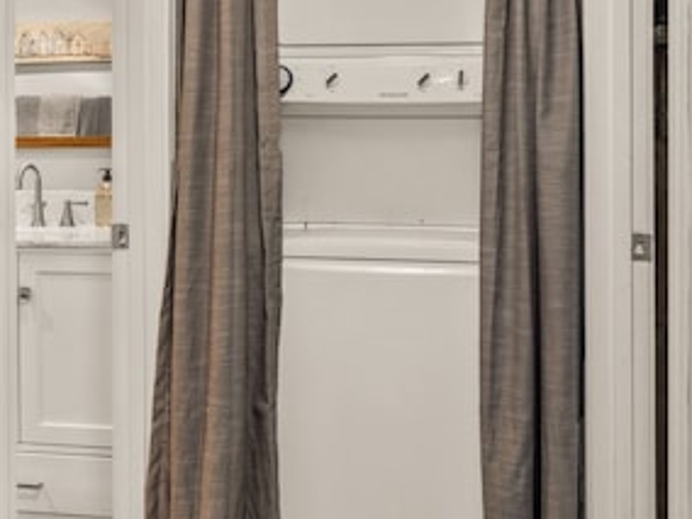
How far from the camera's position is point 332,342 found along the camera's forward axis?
87.5 inches

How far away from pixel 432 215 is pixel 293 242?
345 millimetres

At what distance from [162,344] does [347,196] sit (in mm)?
573

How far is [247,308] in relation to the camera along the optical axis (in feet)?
7.18

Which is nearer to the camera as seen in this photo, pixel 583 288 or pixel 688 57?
pixel 688 57

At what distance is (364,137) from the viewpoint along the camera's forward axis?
2293mm

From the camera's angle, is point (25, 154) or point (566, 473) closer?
point (566, 473)

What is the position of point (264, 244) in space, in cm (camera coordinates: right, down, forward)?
(-19, -4, 219)

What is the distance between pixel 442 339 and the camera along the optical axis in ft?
7.22

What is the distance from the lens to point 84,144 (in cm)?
307

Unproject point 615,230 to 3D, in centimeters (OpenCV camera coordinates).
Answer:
(58, -7, 208)

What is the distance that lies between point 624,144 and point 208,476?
46.5 inches

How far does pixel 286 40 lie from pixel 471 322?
0.79 metres

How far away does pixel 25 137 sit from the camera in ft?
10.1

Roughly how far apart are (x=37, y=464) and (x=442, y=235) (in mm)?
1394

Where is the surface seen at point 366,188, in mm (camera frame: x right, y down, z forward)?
(49, -176, 2310)

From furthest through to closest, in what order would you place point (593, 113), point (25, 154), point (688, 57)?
point (25, 154)
point (593, 113)
point (688, 57)

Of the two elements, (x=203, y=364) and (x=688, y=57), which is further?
(x=203, y=364)

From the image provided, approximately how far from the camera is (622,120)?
205 cm

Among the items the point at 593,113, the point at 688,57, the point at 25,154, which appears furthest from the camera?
the point at 25,154

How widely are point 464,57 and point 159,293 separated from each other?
0.91 metres

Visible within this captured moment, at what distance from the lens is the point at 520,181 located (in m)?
2.09

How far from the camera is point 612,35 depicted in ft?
6.71
